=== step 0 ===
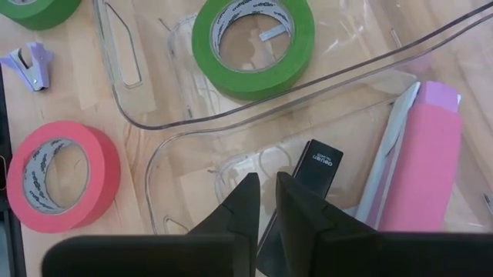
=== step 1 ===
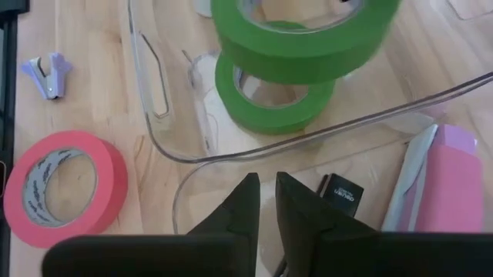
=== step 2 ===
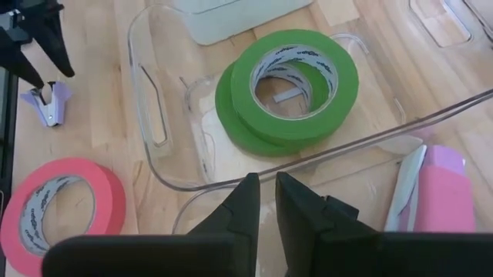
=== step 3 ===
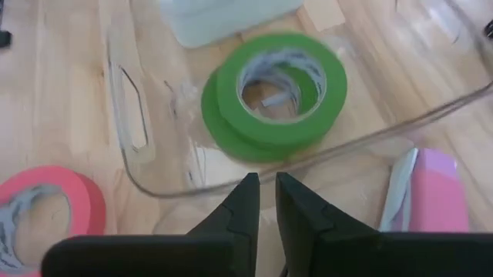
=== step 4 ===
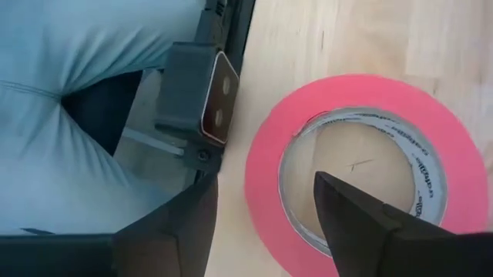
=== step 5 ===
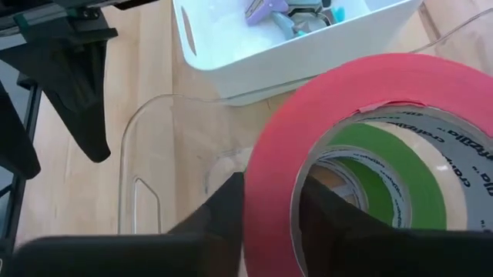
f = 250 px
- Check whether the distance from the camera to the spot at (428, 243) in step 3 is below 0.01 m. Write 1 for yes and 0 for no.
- 0
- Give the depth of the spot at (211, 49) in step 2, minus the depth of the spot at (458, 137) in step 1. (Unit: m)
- 0.132 m
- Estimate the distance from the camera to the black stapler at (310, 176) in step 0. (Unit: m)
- About 0.201 m
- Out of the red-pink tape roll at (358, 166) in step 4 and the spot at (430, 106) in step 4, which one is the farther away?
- The red-pink tape roll at (358, 166) in step 4
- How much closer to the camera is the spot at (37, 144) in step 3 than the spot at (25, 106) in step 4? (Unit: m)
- 0.118 m
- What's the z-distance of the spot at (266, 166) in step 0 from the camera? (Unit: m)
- About 0.251 m
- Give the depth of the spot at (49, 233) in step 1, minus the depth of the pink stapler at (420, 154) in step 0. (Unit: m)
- 0.070 m
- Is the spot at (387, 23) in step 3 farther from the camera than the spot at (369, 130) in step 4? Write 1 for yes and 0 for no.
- 1
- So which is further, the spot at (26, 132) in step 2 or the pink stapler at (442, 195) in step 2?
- The spot at (26, 132) in step 2
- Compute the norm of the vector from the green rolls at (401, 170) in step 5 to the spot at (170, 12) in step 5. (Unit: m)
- About 0.330 m
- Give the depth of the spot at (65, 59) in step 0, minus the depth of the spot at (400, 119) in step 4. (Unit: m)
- 0.187 m
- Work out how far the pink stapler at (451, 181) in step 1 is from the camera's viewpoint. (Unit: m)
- About 0.174 m
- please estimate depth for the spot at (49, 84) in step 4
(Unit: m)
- About 0.437 m
